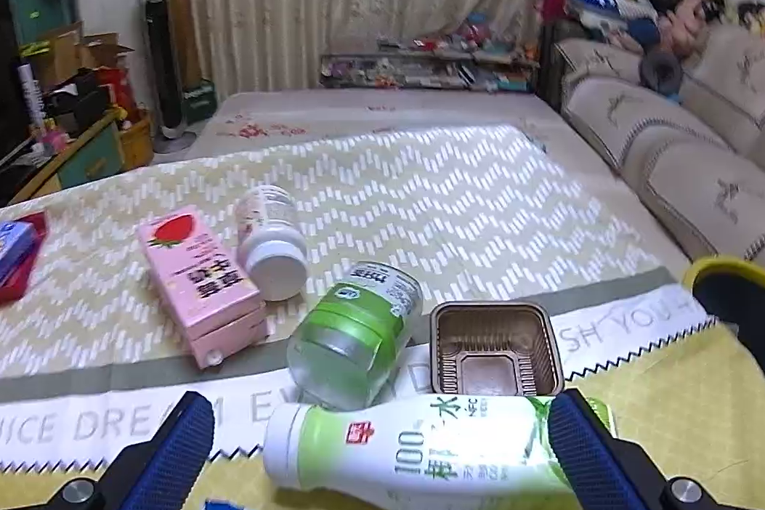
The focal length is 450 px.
right or left: where does the brown plastic tray located at (495, 347) have to go to get to the pink carton located at (201, 279)?
left

The white bottle is where the brown plastic tray located at (495, 347) has to end up. Which way does it move, left or right?
left

Would the white bottle be too wide to fit between fingers spread 3.1 centimetres apart? Reply YES or NO.
YES

